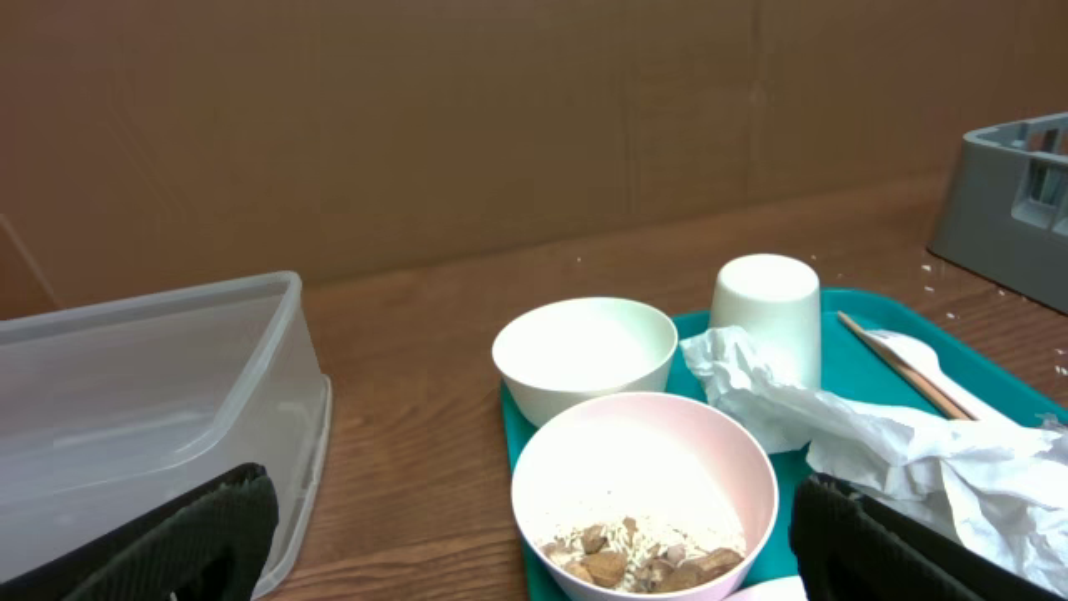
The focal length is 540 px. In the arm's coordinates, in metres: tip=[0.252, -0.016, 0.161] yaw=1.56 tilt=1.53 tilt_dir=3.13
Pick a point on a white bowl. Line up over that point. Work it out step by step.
White bowl: pixel (631, 426)
Going straight down, the gripper lands: below the picture
Gap right in the picture ≈ 0.037 m
Gap up in the picture ≈ 0.155 m
Picture right, in the arm's axes = (cos(yaw), sin(yaw)) = (cos(1.56), sin(1.56)) = (0.011, 1.000)
Picture up, in the arm's axes = (-sin(yaw), cos(yaw)) = (-1.000, 0.011)
Move = gap right × picture right + gap up × picture up = 0.037 × (0.011, 1.000) + 0.155 × (-1.000, 0.011) = (-0.155, 0.039) m
New position = tip + move = (0.252, -0.016) + (-0.155, 0.039) = (0.097, 0.023) m
Distance to move = √((-0.155)² + 0.039²) = 0.160 m
Lined up before the move (within 0.02 m)? 0.160 ≥ 0.02, so no
